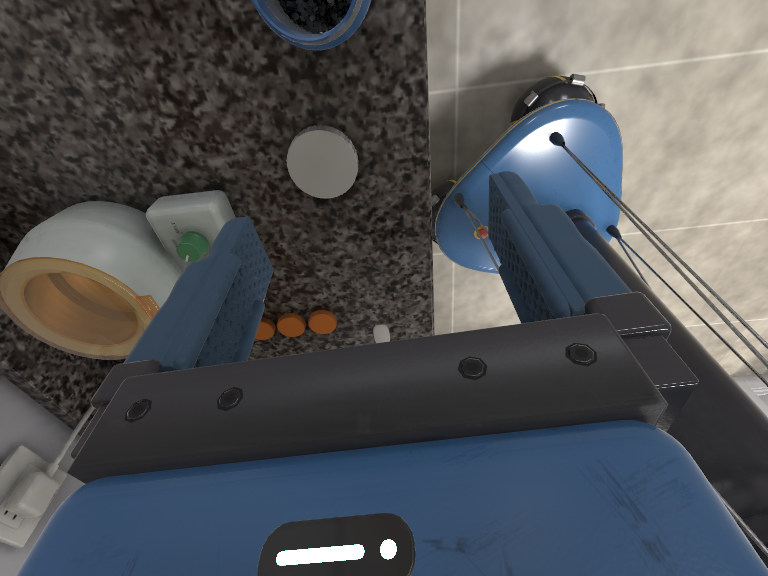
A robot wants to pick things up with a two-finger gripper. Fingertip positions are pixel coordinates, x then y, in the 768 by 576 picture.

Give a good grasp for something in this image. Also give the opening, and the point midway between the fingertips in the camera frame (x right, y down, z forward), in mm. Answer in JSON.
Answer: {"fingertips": [[309, 303], [334, 334]], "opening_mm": 70, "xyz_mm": [-88, 45, 519]}

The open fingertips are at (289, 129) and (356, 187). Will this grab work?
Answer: Yes

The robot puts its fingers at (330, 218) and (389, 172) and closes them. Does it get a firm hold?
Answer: No

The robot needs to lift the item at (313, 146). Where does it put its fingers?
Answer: [[279, 146], [365, 175]]

